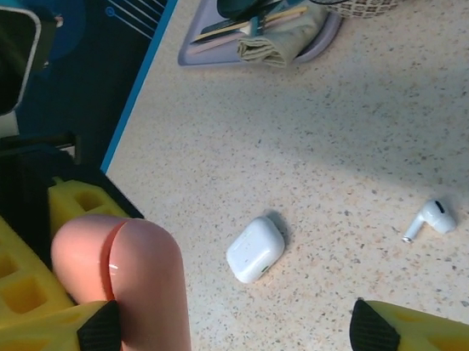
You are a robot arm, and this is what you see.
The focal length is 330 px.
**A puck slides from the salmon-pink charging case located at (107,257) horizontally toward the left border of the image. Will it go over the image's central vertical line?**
no

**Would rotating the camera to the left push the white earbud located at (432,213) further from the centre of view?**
yes

